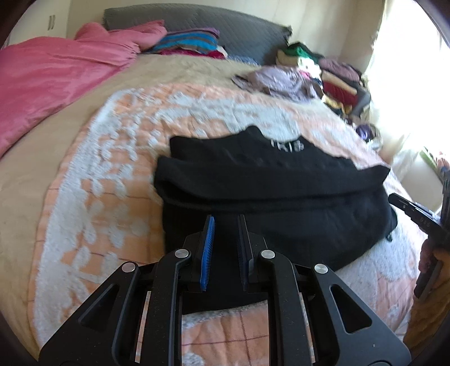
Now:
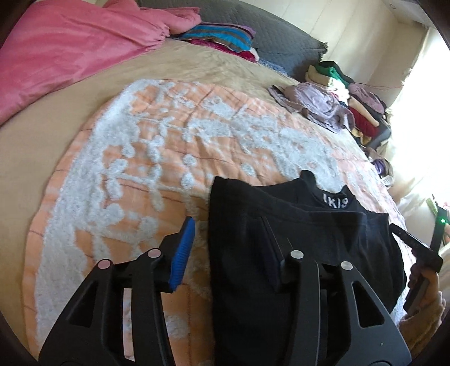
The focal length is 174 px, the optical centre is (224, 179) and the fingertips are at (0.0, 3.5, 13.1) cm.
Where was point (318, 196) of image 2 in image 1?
[263, 141]
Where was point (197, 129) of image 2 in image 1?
[162, 115]
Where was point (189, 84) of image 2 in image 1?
[154, 87]
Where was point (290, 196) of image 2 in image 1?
[232, 143]
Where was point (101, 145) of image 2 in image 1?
[96, 136]
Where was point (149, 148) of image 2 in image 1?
[128, 131]
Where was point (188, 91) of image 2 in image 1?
[155, 92]
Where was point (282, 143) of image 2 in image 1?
[235, 113]
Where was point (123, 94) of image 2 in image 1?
[106, 103]
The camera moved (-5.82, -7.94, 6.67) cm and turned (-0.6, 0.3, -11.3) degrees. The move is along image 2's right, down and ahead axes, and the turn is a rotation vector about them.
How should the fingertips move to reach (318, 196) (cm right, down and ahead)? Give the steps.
Same point in image 1: (263, 141)
Lens distortion: too large to triangulate
Depth by eye ≈ 22.6 cm
Right of the camera ≈ 13.6 cm
Down from the camera ≈ 2.4 cm
From the fingertips = (right, down, depth) − fingertips = (13.6, 2.4, 22.6) − (0.0, 3.5, 13.1) = (13.6, -1.1, 9.5) cm
Would closing now pinch that exact spot? no
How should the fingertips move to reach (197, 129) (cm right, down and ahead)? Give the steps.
Same point in image 1: (162, 115)
Lens distortion: too large to triangulate
Depth by eye ≈ 24.8 cm
Right of the camera ≈ -4.1 cm
Down from the camera ≈ -7.5 cm
From the fingertips = (right, down, depth) − fingertips = (-4.1, -7.5, 24.8) − (0.0, 3.5, 13.1) = (-4.1, -11.0, 11.7) cm
Would closing now pinch that exact spot? no
